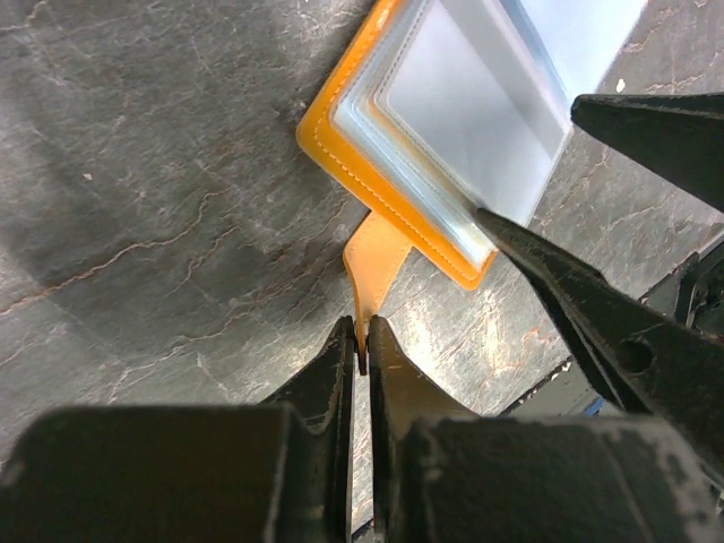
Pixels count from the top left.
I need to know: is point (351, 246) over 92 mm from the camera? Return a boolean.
true
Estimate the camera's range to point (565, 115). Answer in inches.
About 7.2 in from the camera.
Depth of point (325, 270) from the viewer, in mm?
148 mm, roughly.
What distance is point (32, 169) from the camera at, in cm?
Close to 9.6 cm.
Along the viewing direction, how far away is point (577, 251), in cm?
23.9 cm.
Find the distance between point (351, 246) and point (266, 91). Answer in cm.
It's about 5.5 cm.
